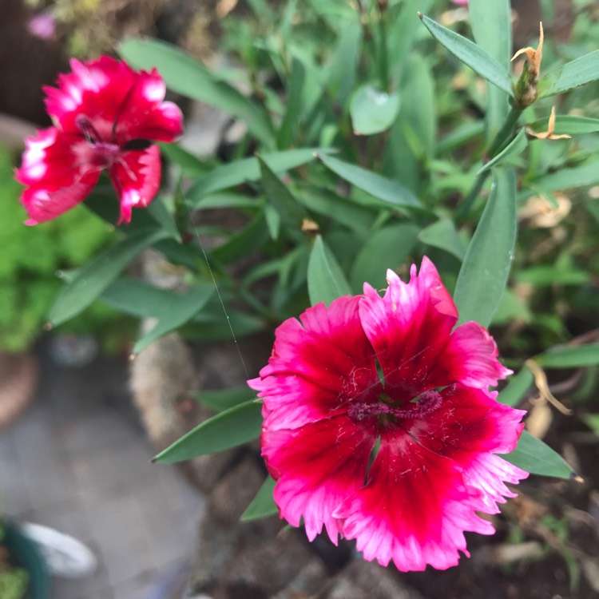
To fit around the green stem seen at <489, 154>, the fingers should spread 0.003 meters.
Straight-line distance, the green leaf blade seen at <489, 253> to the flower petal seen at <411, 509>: 0.045 meters.
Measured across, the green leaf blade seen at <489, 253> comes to 0.007 meters.
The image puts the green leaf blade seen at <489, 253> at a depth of 0.144 meters.
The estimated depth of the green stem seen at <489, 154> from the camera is 0.153 meters.
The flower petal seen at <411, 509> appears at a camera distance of 0.126 meters.
